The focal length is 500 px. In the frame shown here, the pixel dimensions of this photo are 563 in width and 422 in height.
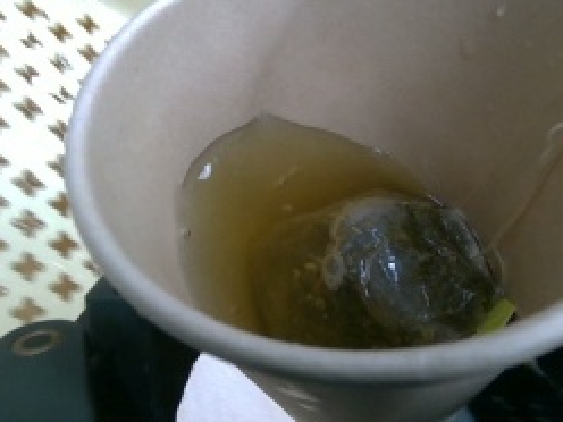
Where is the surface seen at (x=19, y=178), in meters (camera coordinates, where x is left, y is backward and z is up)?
(0.077, -0.150, 0.010)

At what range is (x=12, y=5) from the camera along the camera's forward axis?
16.5 cm

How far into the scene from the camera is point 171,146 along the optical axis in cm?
7.1

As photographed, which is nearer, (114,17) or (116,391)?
(116,391)

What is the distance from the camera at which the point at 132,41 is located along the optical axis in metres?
0.06

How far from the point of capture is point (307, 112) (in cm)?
8.4

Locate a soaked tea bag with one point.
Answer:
(377, 268)

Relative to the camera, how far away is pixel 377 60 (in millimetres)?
78

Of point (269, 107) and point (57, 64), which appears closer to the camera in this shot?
point (269, 107)

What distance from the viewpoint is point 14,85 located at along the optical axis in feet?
0.52

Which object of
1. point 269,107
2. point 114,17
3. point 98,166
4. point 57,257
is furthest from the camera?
point 114,17

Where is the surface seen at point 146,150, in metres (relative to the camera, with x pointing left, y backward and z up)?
(0.018, -0.066, 0.008)

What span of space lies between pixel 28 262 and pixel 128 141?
0.326 feet

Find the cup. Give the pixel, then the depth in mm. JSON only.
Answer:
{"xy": [377, 39], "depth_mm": 75}

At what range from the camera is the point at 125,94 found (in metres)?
0.06

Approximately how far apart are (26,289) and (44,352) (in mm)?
89

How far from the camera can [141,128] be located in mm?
65
